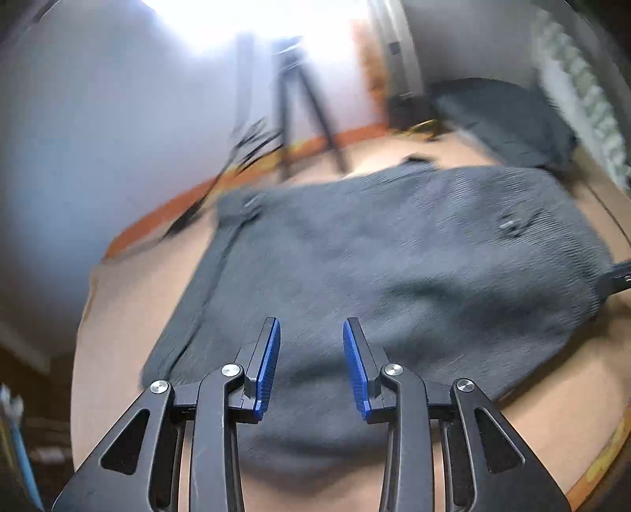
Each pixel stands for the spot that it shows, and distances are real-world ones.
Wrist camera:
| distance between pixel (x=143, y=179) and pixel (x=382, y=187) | 40 cm. |
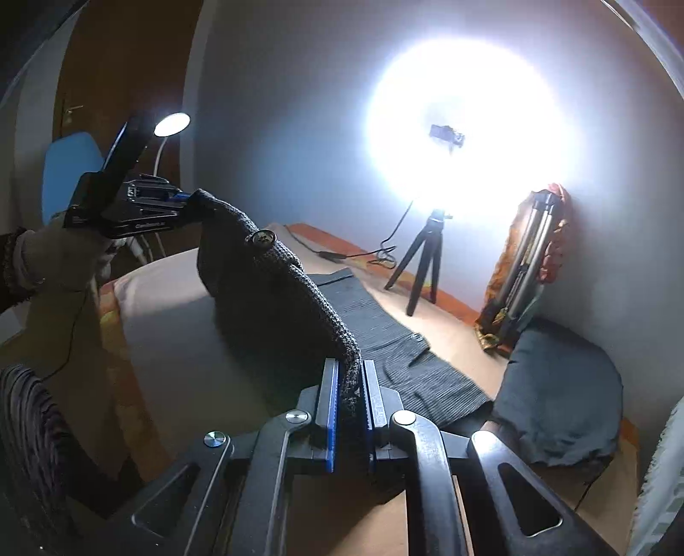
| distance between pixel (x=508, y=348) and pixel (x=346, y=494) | 37 cm. |
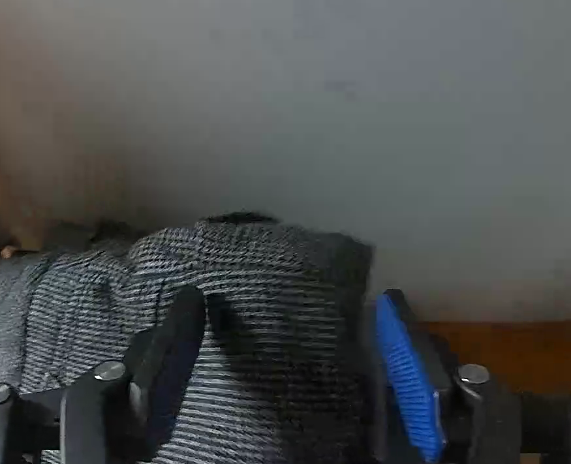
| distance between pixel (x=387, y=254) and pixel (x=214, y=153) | 11 cm. |
